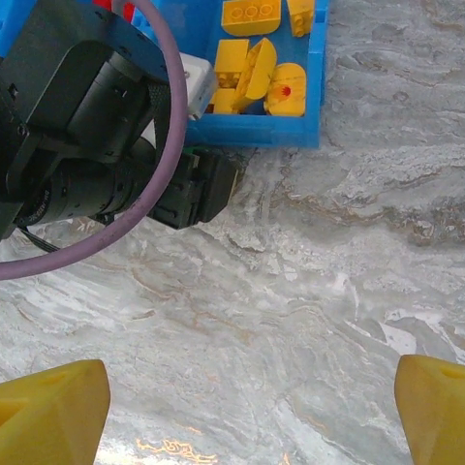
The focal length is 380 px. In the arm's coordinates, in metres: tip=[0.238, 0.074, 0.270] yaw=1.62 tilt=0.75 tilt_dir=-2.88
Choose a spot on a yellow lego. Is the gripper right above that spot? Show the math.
Yellow lego: at (245, 18)
Where the gripper would land: (308, 353)
Error right in the picture ~ -0.042 m
Error up in the picture ~ 0.343 m
Picture right, in the arm's axes = (cos(yaw), sin(yaw)) = (cos(1.62), sin(1.62)) = (-0.049, 0.999)
Picture up, in the arm's axes = (-sin(yaw), cos(yaw)) = (-0.999, -0.049)
Move = error right * picture right + error up * picture up = -0.042 * (-0.049, 0.999) + 0.343 * (-0.999, -0.049) = (-0.341, -0.059) m
Goal = tip + move = (0.238, 0.074) + (-0.341, -0.059) = (-0.103, 0.015) m
Distance to move = sqrt((-0.341)**2 + (-0.059)**2) = 0.346 m
Lined up (within 0.02 m)? 0.346 >= 0.02, so no
